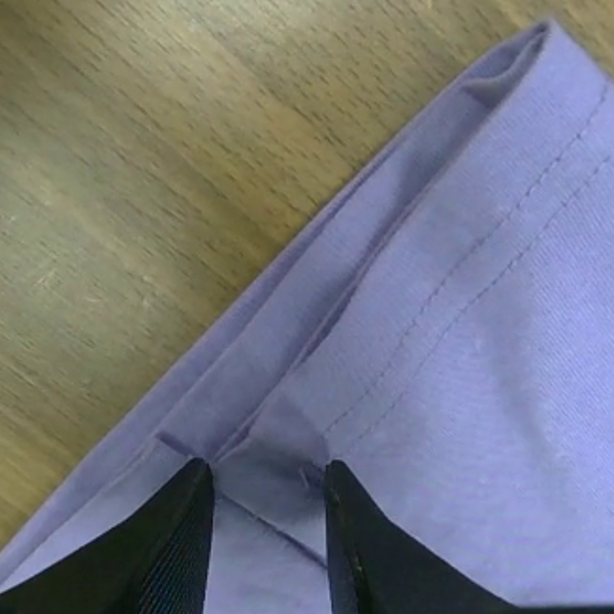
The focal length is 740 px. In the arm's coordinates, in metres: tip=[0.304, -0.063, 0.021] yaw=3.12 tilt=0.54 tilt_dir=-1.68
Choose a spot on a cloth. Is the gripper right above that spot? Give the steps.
Cloth: pixel (543, 345)
Where the gripper would land: (263, 470)
Offset right in the picture ≈ 0.054 m
Offset up in the picture ≈ 0.027 m
Picture right, in the arm's axes = (cos(yaw), sin(yaw)) = (cos(3.12), sin(3.12)) = (-1.000, 0.022)
Picture up, in the arm's axes = (-sin(yaw), cos(yaw)) = (-0.022, -1.000)
Move = offset right × picture right + offset up × picture up = 0.054 × (-1.000, 0.022) + 0.027 × (-0.022, -1.000) = (-0.055, -0.026) m
Target = tip + move = (0.304, -0.063) + (-0.055, -0.026) = (0.249, -0.089) m
Length of the move = √((-0.055)² + (-0.026)²) = 0.061 m
Lined up (within 0.02 m)? 0.061 ≥ 0.02, so no
